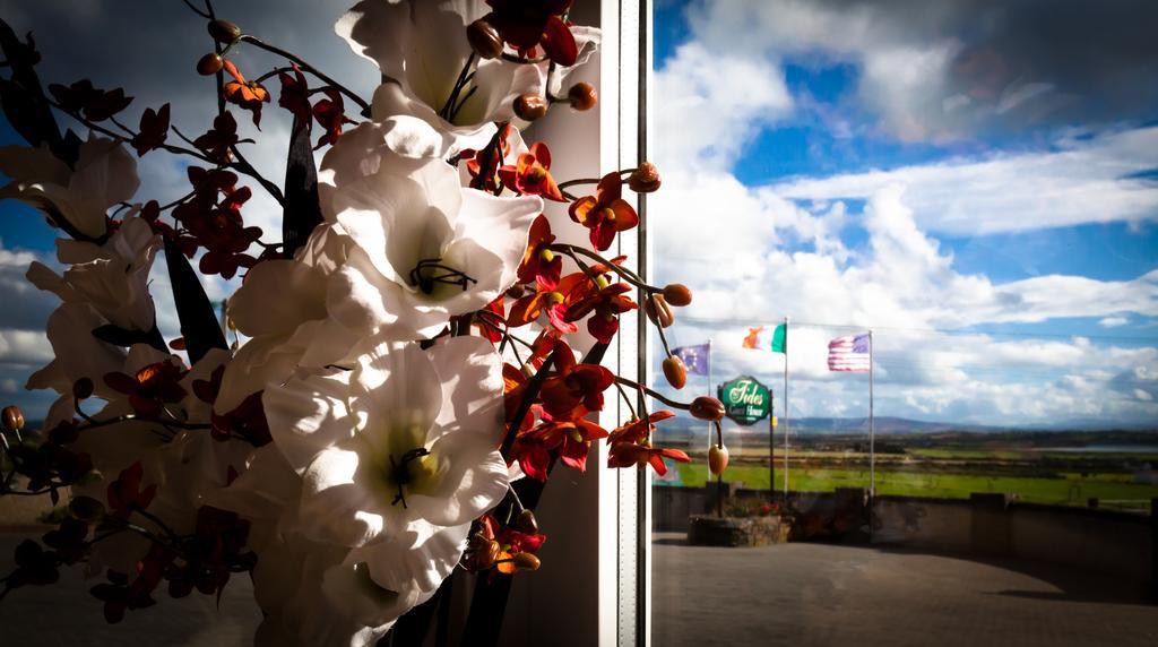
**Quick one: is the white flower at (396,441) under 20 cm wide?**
Yes.

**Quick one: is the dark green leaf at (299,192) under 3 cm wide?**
Yes.

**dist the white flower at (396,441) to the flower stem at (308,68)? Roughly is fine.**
25 cm.

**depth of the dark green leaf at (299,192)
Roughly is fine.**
59 cm.

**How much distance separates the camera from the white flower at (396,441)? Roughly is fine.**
52 cm.

